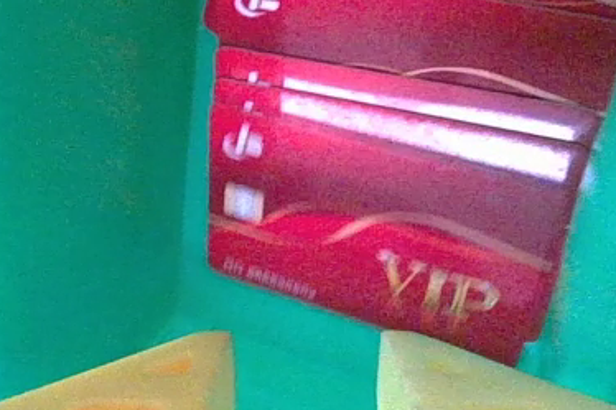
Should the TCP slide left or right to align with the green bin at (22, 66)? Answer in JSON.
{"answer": "left"}
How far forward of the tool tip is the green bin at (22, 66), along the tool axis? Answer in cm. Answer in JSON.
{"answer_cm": 3.5}
